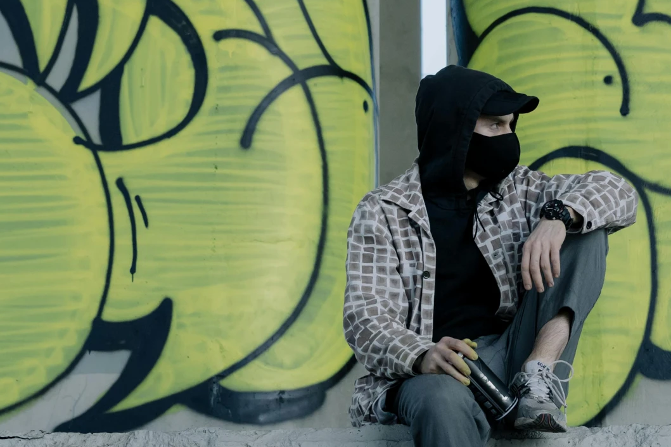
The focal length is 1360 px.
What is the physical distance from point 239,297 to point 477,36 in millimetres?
1937

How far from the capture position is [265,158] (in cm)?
666

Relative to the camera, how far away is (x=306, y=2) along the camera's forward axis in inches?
269

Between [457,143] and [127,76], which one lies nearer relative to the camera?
[457,143]

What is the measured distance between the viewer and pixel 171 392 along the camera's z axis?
6467mm

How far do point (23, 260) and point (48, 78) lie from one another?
35.8 inches

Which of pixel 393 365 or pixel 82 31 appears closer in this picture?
pixel 393 365

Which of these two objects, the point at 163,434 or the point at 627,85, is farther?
the point at 627,85

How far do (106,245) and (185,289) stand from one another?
445 millimetres

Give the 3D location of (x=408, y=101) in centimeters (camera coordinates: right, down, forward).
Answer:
(64, -106, 1174)

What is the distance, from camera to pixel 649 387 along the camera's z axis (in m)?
6.56

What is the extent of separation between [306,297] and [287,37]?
1308mm

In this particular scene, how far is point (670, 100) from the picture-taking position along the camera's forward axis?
6.76 m

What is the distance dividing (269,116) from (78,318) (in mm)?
1329

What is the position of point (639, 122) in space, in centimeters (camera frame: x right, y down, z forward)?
(154, -51, 677)

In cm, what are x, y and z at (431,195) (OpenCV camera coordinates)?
(30, -9, 423)

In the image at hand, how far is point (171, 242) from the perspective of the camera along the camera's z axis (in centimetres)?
658

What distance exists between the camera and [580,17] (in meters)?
6.90

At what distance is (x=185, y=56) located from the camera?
22.1 feet

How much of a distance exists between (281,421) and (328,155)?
133cm

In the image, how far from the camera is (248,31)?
675 cm
